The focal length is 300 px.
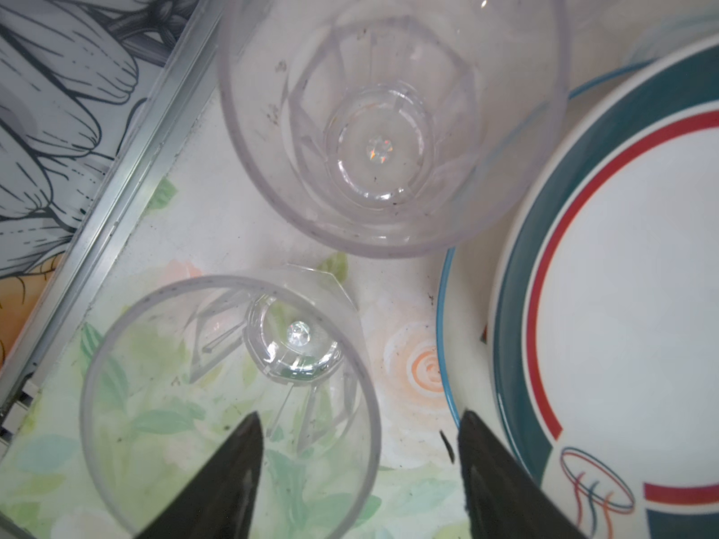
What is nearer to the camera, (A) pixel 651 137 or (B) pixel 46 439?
(A) pixel 651 137

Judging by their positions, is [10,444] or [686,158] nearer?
[686,158]

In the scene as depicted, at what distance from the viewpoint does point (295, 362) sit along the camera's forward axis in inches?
6.93

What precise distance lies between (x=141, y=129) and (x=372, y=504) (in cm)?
27.6

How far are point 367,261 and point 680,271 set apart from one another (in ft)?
0.480

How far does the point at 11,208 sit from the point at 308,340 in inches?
7.07

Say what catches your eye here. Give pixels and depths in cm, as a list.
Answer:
- metal frame rail (95, 223): 21.7 cm
- teal-and-red rimmed plate (666, 279): 13.8 cm

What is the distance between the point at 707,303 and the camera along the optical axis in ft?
0.468

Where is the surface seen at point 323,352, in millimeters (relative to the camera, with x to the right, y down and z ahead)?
(-21, 44, 174)

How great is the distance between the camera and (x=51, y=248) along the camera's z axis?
0.685 feet

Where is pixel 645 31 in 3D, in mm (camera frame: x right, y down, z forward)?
(139, -107, 141)

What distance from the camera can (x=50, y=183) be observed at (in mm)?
181

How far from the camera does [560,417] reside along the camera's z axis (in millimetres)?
133

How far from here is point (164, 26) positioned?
18.3 centimetres

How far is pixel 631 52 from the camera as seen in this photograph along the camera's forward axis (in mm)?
143

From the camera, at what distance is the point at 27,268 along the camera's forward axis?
0.662ft

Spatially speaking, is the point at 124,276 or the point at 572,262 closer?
the point at 572,262

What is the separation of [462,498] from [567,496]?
2.95 inches
